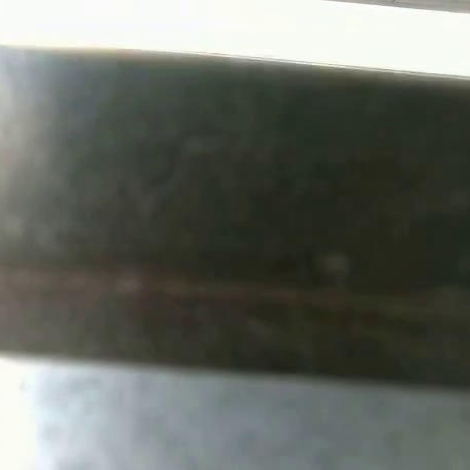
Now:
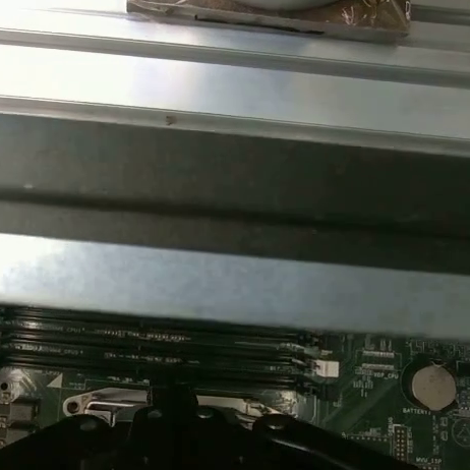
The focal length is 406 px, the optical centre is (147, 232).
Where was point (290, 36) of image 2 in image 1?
out of view
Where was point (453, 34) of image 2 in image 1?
out of view
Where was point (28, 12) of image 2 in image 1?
out of view
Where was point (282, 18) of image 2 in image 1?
out of view
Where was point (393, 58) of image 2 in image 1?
out of view
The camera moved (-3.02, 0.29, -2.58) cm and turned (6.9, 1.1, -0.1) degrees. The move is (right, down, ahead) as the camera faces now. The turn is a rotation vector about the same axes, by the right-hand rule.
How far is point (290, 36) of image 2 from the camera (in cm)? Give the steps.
Match in image 1: out of view, so can't triangulate
Depth ≈ 23.2 cm
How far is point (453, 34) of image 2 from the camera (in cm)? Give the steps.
Match in image 1: out of view, so can't triangulate
Depth ≈ 23.5 cm
